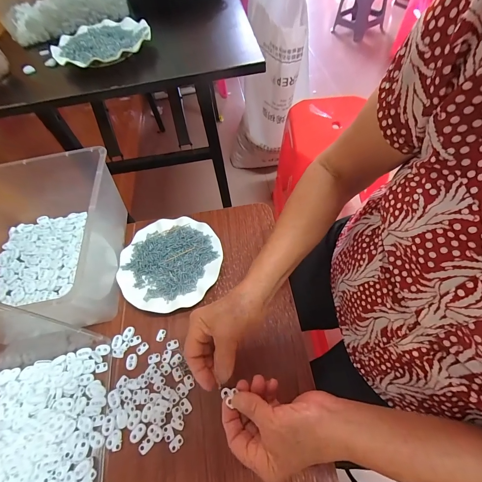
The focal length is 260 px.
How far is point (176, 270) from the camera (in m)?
0.462
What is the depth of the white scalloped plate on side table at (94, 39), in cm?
50.4
